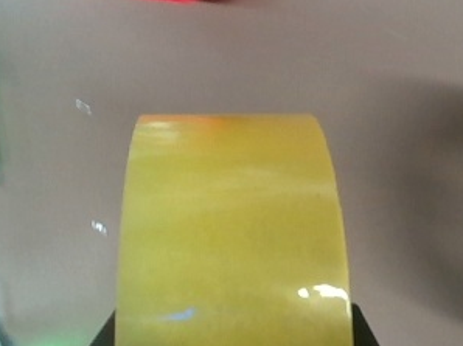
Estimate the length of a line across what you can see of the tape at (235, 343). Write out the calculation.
Physical size ≈ 4.6 cm
Opposite edges: (118, 300), (348, 300)
Apparent size = 348 - 118 = 230 px
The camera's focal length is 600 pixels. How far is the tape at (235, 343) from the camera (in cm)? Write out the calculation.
Depth = focal length × physical size / apparent size = 600 × 4.6 / 230 = 12.0 cm
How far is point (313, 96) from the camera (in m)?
0.340
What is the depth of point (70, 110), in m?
0.601
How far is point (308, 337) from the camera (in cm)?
11.9
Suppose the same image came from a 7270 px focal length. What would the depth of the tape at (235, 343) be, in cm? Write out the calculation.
Depth = focal length × physical size / apparent size = 7270 × 4.6 / 230 = 145.4 cm
